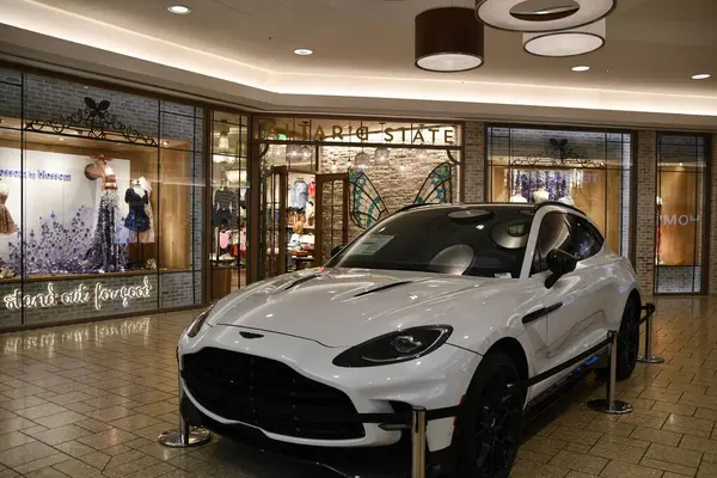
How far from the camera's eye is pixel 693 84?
35.3ft

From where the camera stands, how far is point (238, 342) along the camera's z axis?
2760 mm

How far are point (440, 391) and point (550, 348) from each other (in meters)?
1.16

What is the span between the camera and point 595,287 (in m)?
4.20

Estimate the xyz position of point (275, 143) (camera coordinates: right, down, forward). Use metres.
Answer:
(-1.45, -1.66, 10.59)

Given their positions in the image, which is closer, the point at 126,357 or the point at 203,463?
the point at 203,463

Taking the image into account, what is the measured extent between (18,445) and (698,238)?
41.6 feet

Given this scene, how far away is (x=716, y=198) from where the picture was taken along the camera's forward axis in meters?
12.3

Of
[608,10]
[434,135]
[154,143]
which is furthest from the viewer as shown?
[434,135]

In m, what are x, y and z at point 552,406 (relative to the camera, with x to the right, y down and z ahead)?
(1.40, 1.21, 4.38)

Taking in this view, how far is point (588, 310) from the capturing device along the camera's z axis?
4031 millimetres

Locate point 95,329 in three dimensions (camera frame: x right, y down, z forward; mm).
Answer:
(-3323, 1138, 7656)

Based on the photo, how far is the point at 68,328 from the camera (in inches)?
305

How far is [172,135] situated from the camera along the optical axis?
936 centimetres

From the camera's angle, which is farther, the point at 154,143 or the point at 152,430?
the point at 154,143

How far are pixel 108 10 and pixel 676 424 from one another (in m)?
7.21

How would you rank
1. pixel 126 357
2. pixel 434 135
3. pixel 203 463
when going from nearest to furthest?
pixel 203 463 < pixel 126 357 < pixel 434 135

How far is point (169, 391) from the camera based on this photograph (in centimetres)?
477

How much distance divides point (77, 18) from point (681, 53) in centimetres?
826

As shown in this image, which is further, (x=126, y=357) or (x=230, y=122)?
(x=230, y=122)

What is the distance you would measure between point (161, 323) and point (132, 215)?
1.86m

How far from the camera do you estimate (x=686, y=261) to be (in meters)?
12.4

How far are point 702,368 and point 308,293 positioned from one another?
14.4 feet
